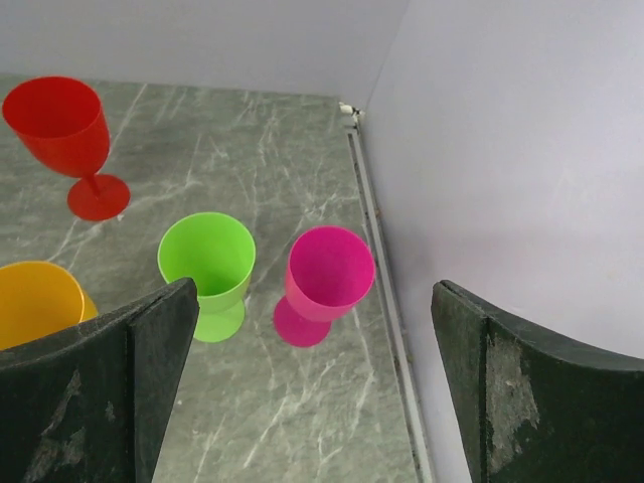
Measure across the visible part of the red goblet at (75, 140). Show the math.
True span: about 18.1 cm
Endpoints: (31, 79), (125, 208)
Apparent span = sqrt((125 - 31)^2 + (208 - 79)^2) = 160 px
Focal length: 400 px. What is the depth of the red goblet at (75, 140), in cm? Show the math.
Depth = focal length * true span / apparent span = 400 * 18.1 / 160 = 45.3 cm
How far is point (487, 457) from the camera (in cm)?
10.0
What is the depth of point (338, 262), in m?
0.424
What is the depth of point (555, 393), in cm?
7.2
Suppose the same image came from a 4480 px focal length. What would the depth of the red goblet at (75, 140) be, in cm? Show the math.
Depth = focal length * true span / apparent span = 4480 * 18.1 / 160 = 506.8 cm
